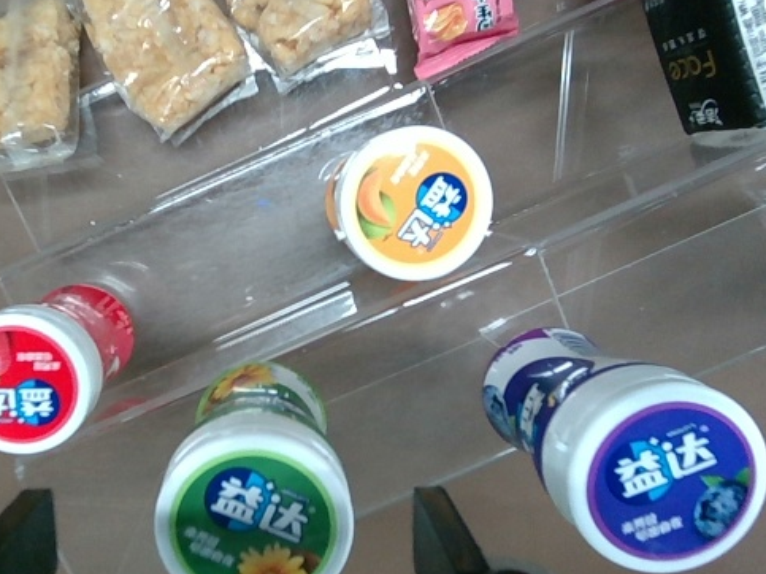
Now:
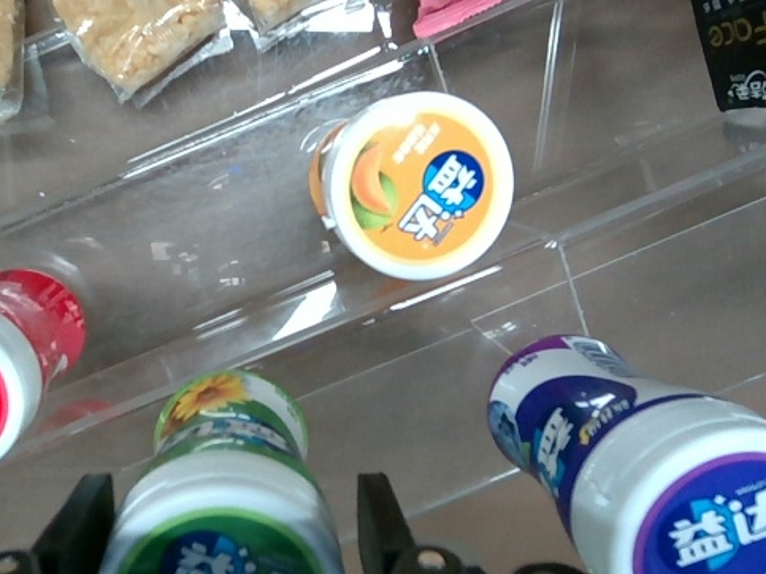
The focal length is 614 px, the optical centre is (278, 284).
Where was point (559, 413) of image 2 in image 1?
[535, 387]
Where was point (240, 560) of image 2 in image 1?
[267, 492]
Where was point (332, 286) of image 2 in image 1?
[348, 295]
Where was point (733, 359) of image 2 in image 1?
[730, 362]
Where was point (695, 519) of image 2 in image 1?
[635, 457]
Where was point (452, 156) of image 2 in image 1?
[440, 177]
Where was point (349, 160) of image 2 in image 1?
[355, 183]
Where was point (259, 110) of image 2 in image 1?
[281, 144]
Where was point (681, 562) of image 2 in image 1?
[626, 493]
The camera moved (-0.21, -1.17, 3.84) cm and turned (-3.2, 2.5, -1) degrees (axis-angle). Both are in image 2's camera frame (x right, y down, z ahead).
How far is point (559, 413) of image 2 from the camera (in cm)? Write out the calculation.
In image 1: (535, 387)
Lens distortion: small
Corrected for the turn = (535, 387) rotated by (3.2, -2.5, 1) degrees = (501, 355)
Disparity in x = 501 − 559 = -58 px
Pixels from centre = 501 − 278 = 223 px
Depth = (focal length × move right − pixels from centre × move ahead) / disparity = (614 × (-0.21) − 223 × 3.84) / (-58) = (-128.94 − 856.32) / (-58) = -985.26 / (-58) = 17.0 cm
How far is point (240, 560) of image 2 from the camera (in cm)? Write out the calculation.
In image 1: (267, 492)
Lens distortion: small
Corrected for the turn = (267, 492) rotated by (3.2, -2.5, 1) degrees = (237, 454)
Disparity in y = 454 − 560 = -106 px
Pixels from centre = 454 − 284 = 170 px
Depth = (focal length × move down − pixels from centre × move ahead) / disparity = (614 × (-1.17) − 170 × 3.84) / (-106) = (-718.38 − 652.8) / (-106) = -1371.18 / (-106) = 12.9 cm
